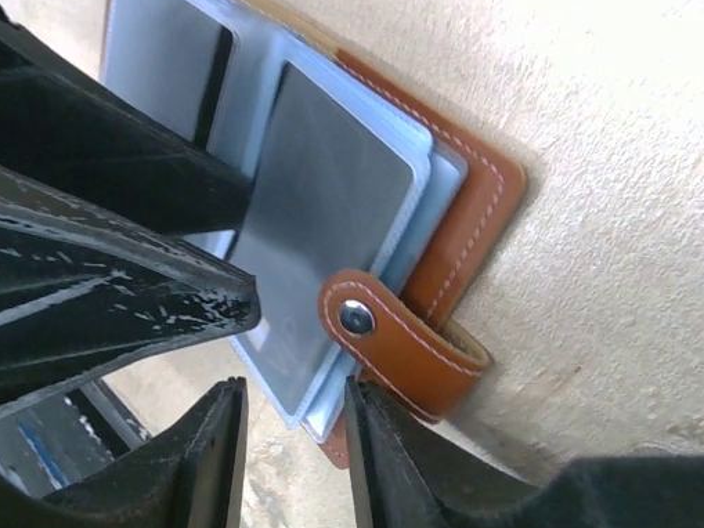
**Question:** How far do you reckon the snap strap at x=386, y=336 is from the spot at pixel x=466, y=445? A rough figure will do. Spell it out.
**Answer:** four centimetres

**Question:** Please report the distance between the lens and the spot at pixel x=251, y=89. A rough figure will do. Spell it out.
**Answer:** sixteen centimetres

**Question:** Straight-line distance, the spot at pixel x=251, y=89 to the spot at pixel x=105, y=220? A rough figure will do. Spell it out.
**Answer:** six centimetres

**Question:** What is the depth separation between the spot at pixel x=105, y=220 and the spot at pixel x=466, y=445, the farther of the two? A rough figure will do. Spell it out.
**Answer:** three centimetres

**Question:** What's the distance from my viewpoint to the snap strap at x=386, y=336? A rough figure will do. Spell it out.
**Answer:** fourteen centimetres

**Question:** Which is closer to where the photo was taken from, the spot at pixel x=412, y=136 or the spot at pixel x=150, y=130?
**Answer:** the spot at pixel x=412, y=136

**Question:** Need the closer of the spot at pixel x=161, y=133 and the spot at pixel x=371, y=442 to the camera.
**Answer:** the spot at pixel x=371, y=442

